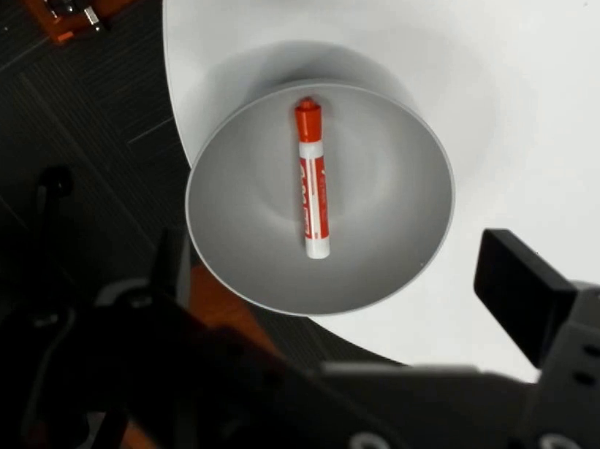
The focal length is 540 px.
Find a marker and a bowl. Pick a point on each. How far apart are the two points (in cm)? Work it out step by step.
Marker: at (315, 187), depth ≈ 38.8 cm
Bowl: at (395, 238), depth ≈ 39.7 cm
Gap across the image ≈ 7.1 cm
Depth gap = 39.7 − 38.8 = 0.9 cm
Distance = √(gap across the image² + depth gap²) = √(7.1² + 0.9²) = 7.2 cm
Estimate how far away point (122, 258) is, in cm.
132.0
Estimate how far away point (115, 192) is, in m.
1.238
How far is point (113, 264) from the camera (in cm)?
132.8
